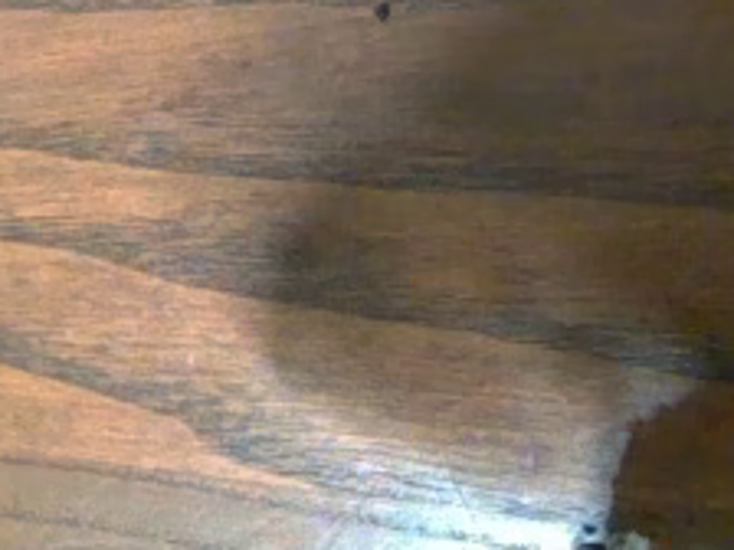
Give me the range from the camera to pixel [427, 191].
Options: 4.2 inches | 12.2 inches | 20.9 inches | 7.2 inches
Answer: 4.2 inches
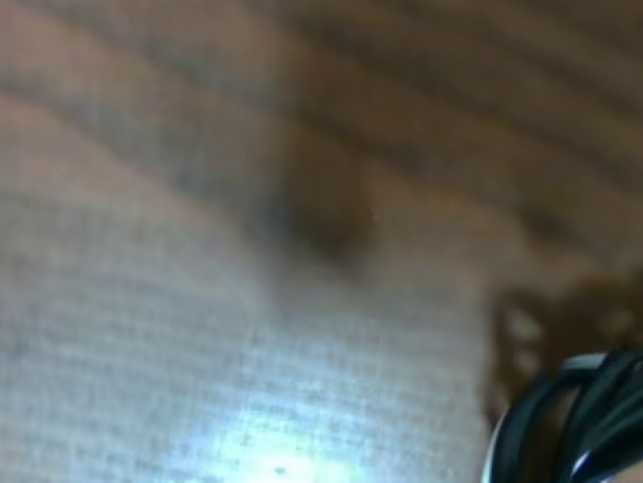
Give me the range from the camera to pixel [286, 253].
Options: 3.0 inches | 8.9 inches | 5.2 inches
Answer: 5.2 inches
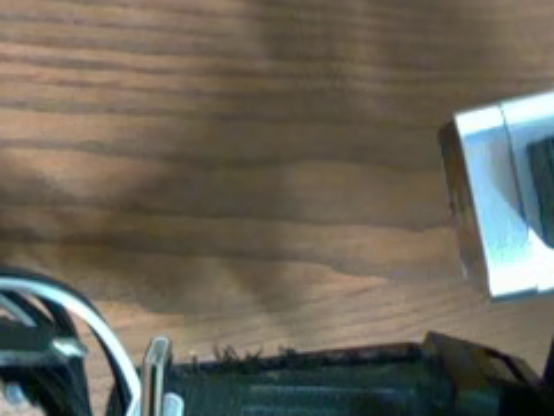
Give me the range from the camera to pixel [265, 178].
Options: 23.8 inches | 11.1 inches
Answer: 11.1 inches
